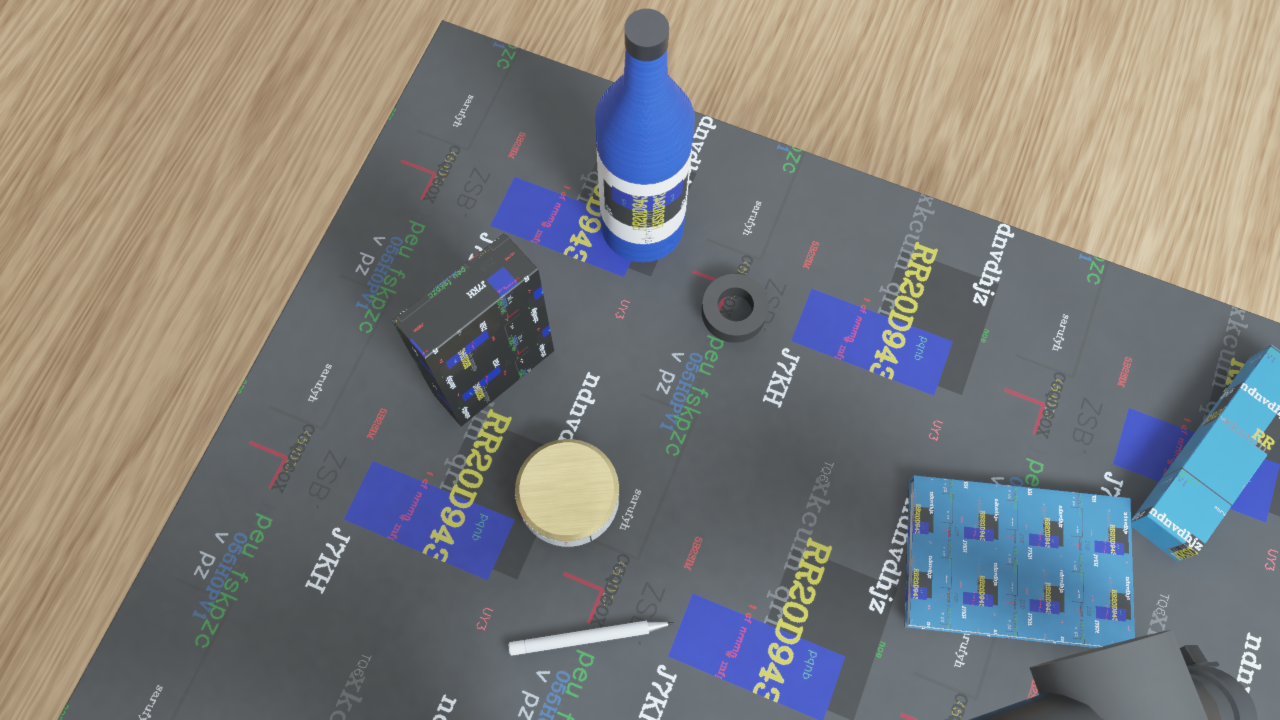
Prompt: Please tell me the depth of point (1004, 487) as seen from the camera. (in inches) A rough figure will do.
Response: 37 inches

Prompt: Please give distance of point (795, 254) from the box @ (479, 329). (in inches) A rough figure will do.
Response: 13 inches

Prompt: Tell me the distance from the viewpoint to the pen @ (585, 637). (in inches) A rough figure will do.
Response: 36 inches

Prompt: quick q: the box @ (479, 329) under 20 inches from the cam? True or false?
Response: false

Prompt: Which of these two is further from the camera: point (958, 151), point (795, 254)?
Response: point (958, 151)

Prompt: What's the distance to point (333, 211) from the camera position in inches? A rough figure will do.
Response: 74 inches

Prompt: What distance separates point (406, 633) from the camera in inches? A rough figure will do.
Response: 36 inches

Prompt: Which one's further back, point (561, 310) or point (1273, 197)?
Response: point (1273, 197)

